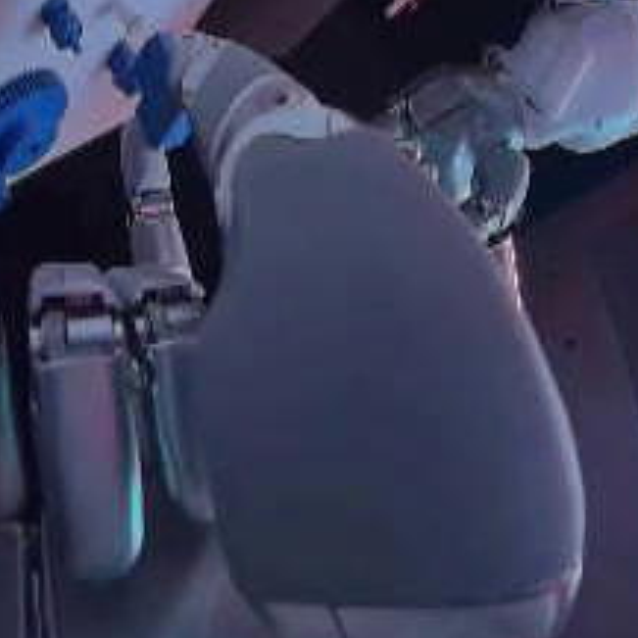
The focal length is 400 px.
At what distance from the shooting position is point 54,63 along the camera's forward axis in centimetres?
14.9

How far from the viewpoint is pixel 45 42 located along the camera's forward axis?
13.0cm

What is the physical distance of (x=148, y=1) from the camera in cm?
17.0

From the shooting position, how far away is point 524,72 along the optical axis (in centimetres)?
24.2

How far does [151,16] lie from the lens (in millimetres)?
187

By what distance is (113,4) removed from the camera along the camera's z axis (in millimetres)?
147
